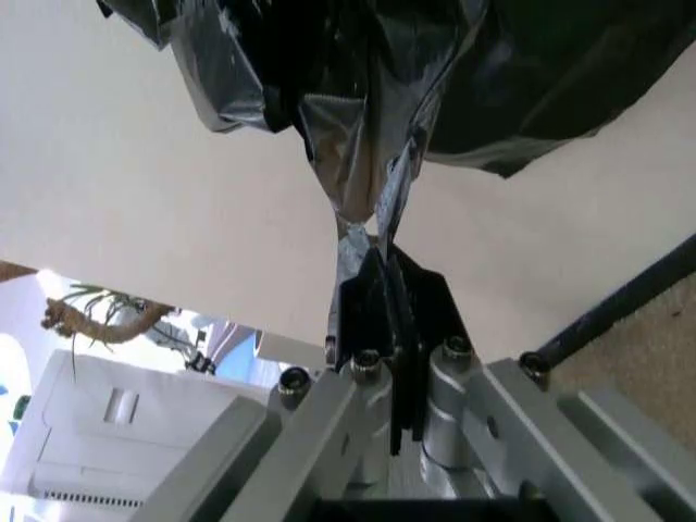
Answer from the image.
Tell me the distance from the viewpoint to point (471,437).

8.6 centimetres

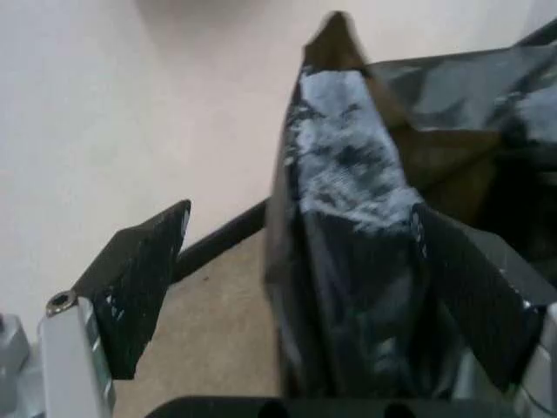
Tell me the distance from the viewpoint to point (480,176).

20.6 centimetres

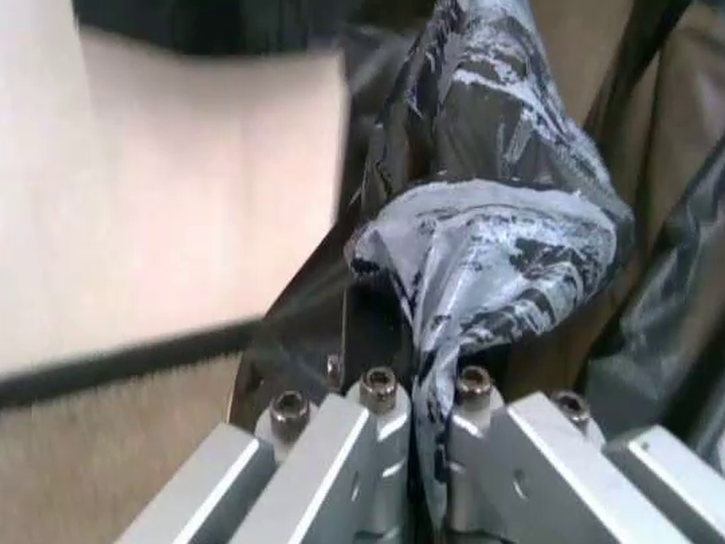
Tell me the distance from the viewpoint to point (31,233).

45.6 centimetres

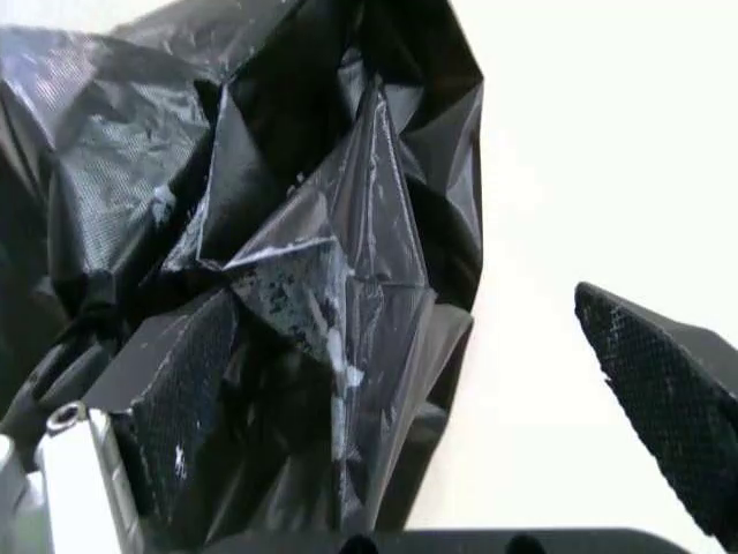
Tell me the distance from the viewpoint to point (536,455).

31.8 centimetres

